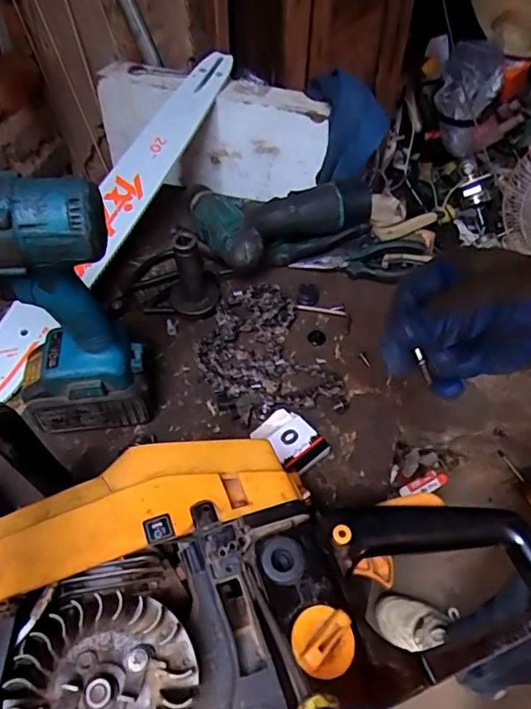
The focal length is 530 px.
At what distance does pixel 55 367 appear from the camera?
45.7 centimetres

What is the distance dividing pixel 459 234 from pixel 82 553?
1.813m

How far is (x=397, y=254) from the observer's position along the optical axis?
63.6 cm

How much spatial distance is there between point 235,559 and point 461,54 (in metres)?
2.089

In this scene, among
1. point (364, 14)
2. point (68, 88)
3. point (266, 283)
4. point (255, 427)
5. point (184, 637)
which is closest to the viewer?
point (184, 637)

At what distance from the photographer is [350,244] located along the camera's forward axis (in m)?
0.658

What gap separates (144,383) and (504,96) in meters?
2.001

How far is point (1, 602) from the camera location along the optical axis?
0.944 feet

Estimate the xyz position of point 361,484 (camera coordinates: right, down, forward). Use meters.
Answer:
(0.087, 0.118, 0.477)

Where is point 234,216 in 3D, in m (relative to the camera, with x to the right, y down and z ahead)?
(-0.036, -0.156, 0.598)

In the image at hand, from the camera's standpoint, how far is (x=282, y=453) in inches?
18.83

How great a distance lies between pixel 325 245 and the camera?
2.128 ft

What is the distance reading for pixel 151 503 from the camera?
0.319 meters

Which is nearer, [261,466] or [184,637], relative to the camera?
[184,637]

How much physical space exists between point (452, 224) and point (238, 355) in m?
1.530

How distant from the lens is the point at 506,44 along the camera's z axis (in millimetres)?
1912

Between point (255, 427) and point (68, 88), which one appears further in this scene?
point (68, 88)

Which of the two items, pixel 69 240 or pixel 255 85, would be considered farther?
pixel 255 85

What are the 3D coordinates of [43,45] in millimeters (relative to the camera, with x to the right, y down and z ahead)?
(-411, -573, 978)

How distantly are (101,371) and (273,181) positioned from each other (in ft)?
1.343

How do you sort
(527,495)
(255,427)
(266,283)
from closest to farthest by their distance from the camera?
(255,427) → (266,283) → (527,495)

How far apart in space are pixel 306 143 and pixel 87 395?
445 mm

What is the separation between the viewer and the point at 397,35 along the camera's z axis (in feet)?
4.399
